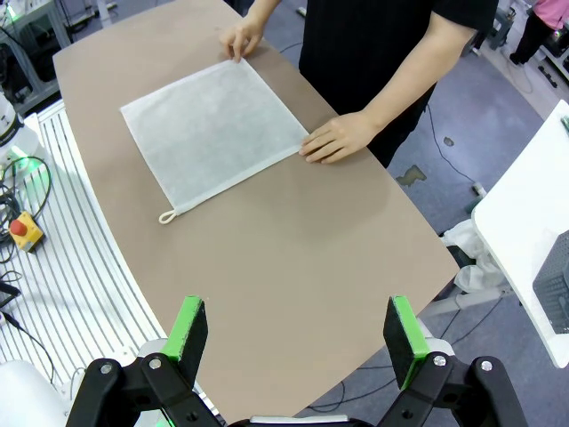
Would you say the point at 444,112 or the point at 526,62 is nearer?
the point at 444,112

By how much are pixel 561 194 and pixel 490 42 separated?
120.14 inches

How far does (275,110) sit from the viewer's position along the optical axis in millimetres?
753

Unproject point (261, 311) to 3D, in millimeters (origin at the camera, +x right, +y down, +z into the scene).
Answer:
(-46, 169, 586)

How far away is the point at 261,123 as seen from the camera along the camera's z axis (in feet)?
2.41

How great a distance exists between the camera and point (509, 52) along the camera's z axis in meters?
2.81

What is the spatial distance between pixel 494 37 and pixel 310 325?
3.88 m

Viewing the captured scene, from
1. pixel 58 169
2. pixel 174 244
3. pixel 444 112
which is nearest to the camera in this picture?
pixel 174 244

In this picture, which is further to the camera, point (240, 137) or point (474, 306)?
point (474, 306)

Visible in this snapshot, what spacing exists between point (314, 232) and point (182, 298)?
0.958ft

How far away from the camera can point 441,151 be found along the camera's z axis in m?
1.96

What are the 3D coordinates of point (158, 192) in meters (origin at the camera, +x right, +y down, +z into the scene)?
(-0.269, -0.060, 0.639)

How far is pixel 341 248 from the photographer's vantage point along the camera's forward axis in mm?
653

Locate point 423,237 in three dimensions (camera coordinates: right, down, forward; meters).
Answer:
(0.314, 0.038, 0.693)

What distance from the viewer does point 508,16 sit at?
2390mm

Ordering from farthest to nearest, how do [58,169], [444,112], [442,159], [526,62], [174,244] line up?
[526,62]
[444,112]
[442,159]
[58,169]
[174,244]

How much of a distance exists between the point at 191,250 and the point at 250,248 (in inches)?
4.55

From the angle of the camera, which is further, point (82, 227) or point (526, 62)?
point (526, 62)

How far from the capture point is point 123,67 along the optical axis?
2.463ft

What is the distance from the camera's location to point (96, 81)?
0.72 metres

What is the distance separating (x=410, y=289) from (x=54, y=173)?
0.99m

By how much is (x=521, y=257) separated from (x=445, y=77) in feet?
7.08

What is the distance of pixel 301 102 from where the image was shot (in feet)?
2.55
